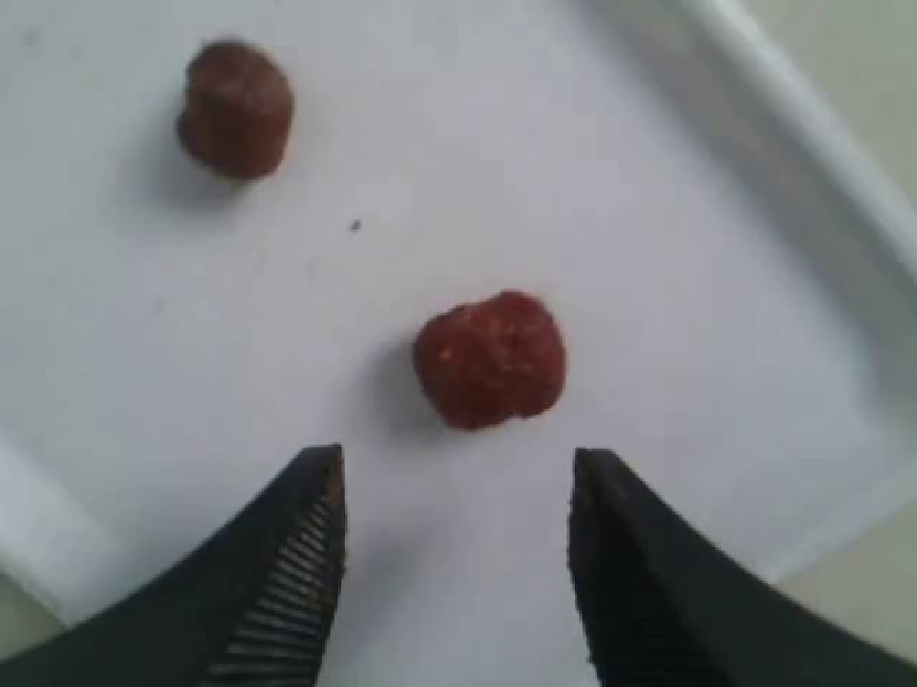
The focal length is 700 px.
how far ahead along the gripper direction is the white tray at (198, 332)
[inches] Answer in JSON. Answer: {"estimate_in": 1.5}
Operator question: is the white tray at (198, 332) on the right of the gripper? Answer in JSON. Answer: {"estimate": false}
